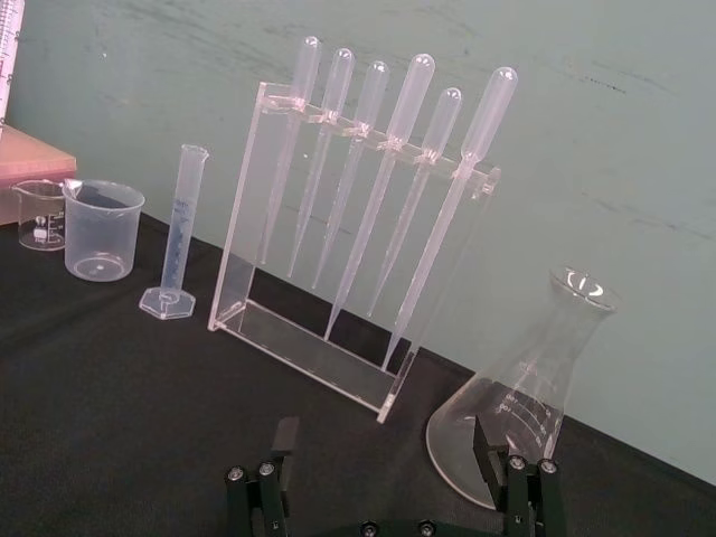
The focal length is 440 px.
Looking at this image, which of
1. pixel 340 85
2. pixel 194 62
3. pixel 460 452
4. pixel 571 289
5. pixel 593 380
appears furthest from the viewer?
pixel 194 62

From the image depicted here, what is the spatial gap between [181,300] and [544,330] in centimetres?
27.3

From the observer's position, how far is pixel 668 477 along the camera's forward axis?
1.200ft

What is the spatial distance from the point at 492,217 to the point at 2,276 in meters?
0.535

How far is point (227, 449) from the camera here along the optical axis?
0.851ft

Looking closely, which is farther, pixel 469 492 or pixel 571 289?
pixel 469 492

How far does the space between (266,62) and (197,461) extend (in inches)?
22.98

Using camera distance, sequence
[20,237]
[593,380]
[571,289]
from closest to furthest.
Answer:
[571,289]
[20,237]
[593,380]

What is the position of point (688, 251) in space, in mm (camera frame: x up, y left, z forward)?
(30, -404, 540)

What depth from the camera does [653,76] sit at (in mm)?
495

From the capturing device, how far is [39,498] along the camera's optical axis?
204 millimetres

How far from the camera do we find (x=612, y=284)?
22.86 inches

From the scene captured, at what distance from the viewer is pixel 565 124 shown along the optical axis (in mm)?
541

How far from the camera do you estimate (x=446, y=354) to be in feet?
2.300

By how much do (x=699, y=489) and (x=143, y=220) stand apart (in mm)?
574

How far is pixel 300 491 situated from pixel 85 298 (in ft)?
0.723

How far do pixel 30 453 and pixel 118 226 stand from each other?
169 mm

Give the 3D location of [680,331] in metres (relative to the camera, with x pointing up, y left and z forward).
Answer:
(-0.074, -0.417, 0.572)

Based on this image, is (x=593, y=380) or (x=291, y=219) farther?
(x=291, y=219)

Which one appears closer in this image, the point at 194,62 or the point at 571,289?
the point at 571,289

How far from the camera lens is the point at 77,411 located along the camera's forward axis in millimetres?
249

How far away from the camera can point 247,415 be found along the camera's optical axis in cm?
28.5

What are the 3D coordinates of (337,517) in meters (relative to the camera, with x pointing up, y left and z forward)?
(-0.135, 0.014, 0.244)
